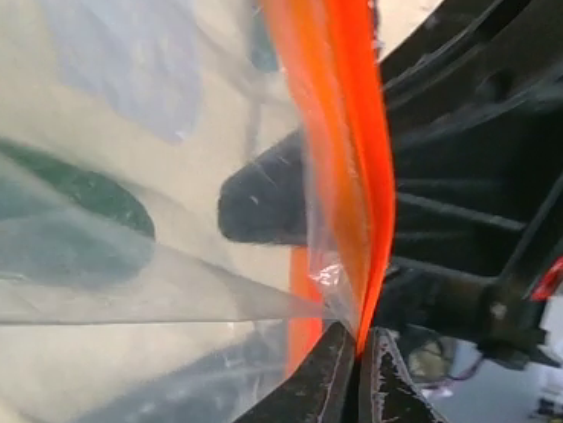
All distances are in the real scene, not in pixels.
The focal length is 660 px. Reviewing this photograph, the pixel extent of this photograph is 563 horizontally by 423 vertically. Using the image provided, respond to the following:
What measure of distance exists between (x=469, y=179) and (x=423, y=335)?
0.51 meters

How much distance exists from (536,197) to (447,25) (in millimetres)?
48

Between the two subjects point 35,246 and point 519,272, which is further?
point 35,246

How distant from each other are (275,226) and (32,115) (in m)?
0.23

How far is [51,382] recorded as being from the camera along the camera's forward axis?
360 mm

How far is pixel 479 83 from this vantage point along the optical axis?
0.469ft

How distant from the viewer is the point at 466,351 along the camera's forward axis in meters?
0.69

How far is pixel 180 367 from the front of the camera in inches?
14.94

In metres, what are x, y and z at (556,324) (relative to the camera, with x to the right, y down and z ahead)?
(0.232, 0.096, 0.527)

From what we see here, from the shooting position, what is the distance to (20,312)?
0.35m

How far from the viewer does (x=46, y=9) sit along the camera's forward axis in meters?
0.37

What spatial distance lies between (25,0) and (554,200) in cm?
30.4

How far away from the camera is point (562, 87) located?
137 millimetres

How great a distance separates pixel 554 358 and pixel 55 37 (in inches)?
17.22

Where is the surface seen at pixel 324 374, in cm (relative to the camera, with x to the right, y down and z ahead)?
(0.7, 2.6, 10.6)

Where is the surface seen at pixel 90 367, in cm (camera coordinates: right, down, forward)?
(-9.8, 8.2, 36.6)

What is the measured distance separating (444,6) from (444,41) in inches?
0.43

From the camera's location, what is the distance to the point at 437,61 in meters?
0.15

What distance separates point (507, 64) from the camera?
0.14 meters
